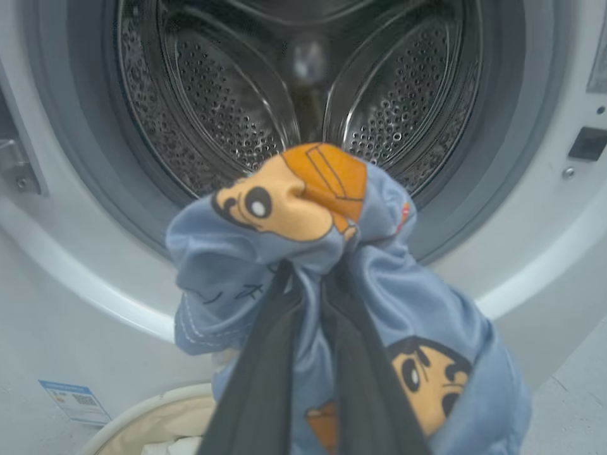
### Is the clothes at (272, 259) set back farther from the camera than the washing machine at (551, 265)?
no

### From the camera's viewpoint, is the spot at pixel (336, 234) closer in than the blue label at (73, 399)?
yes

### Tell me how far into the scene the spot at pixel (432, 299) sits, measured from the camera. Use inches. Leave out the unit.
3.4

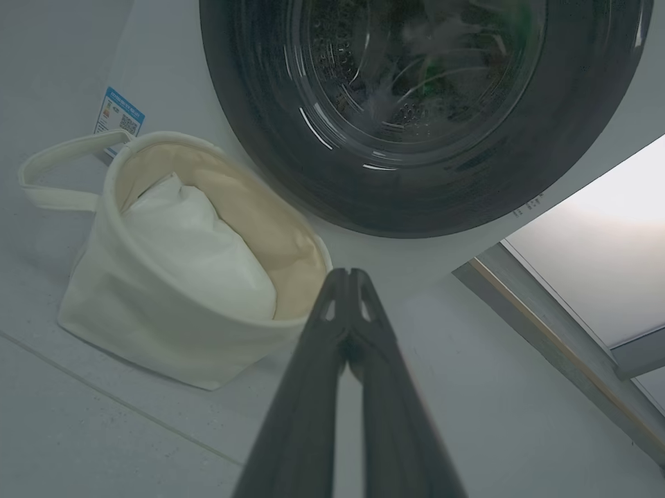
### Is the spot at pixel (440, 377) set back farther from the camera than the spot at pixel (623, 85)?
yes

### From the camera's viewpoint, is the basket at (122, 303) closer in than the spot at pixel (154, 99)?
yes

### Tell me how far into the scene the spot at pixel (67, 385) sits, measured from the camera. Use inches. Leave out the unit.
16.5

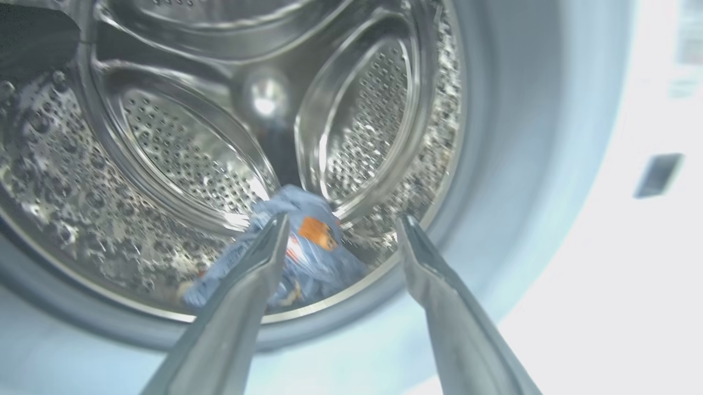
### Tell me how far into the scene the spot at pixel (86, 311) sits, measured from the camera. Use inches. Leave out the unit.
7.6

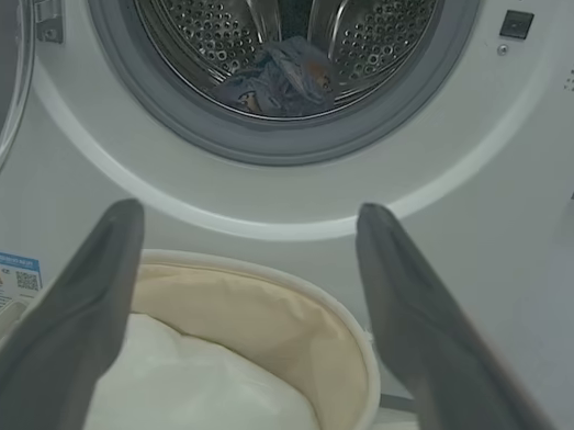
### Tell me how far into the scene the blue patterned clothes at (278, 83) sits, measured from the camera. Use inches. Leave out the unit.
24.6

